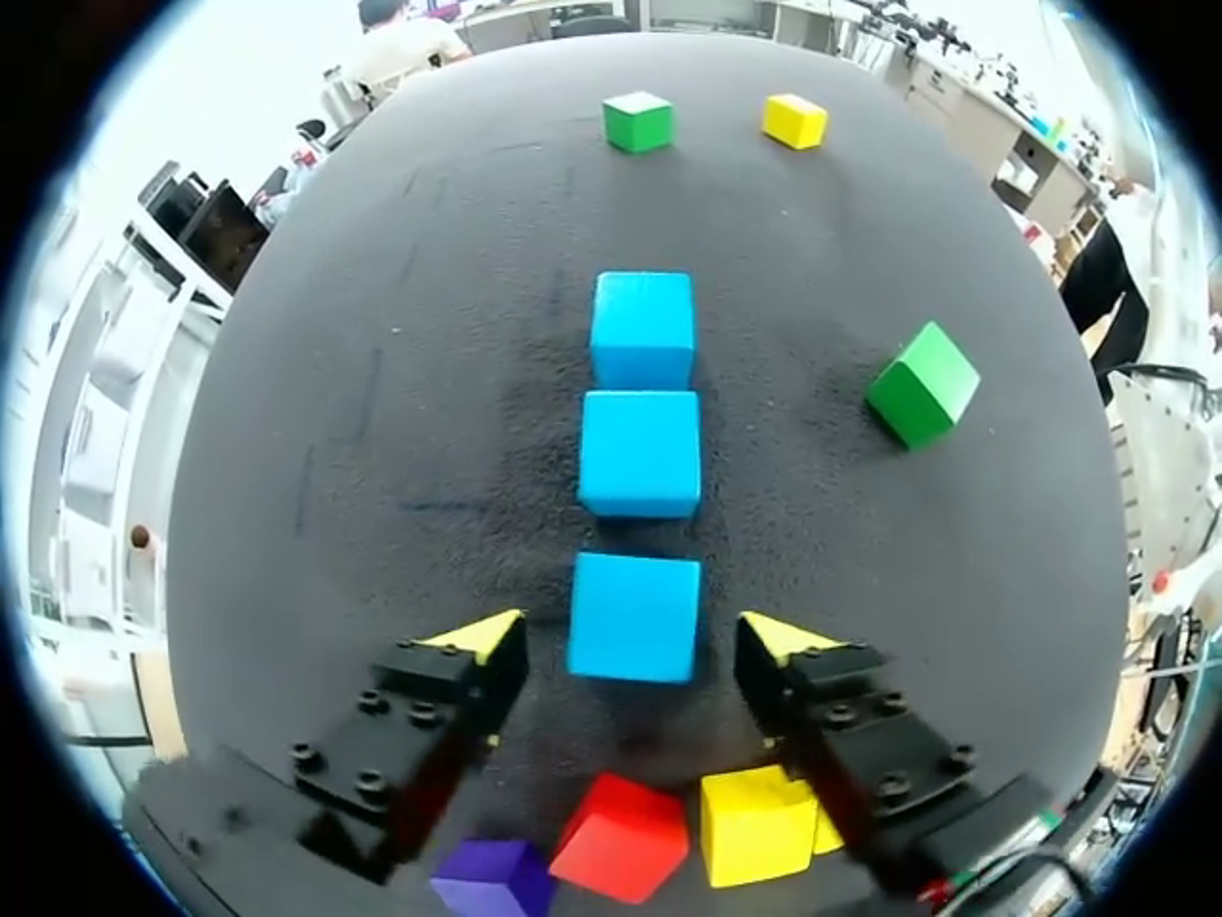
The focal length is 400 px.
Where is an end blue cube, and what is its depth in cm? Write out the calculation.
Position in the image: (634, 616)
Edges: (571, 614), (697, 623)
Size in pixels = sqrt((697 - 571)**2 + (623 - 614)**2) = 126 px
Actual size ~ 3.0 cm
Depth = focal length * actual size / size in pixels = 400 * 3.0 / 126 = 9.5 cm
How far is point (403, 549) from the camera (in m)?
0.127
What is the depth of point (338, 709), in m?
0.109
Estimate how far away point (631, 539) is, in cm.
12.6
